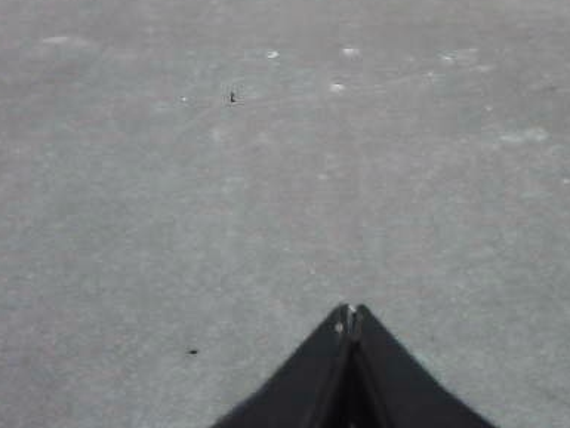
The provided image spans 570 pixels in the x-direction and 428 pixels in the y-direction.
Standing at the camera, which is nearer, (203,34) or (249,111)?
(249,111)

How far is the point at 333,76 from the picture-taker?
514mm

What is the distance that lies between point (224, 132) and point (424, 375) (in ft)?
1.181

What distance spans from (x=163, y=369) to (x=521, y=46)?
1.365 ft

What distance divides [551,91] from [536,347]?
0.262 meters

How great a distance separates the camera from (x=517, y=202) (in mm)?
362

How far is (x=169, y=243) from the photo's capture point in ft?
1.147

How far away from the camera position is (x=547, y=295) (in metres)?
0.300

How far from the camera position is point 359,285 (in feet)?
1.026

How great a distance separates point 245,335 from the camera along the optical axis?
291 mm

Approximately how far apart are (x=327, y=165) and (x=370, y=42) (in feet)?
0.685

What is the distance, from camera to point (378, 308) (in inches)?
11.79

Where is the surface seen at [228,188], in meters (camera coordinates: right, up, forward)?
(-0.032, 0.014, 0.388)

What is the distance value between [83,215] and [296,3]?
0.373 meters

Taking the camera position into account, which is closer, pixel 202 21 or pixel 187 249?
pixel 187 249

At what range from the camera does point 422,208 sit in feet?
1.186

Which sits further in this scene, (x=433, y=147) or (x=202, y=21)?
(x=202, y=21)

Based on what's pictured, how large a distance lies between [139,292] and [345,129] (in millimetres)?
187

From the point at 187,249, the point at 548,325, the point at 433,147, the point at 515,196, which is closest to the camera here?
the point at 548,325

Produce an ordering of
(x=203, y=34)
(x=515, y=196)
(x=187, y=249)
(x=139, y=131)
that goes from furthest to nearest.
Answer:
(x=203, y=34) → (x=139, y=131) → (x=515, y=196) → (x=187, y=249)

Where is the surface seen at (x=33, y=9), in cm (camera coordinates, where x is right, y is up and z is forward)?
(-24.0, 19.7, 67.0)

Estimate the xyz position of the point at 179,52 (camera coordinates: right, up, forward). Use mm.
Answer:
(-86, 134, 564)

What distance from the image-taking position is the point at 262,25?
0.612 m
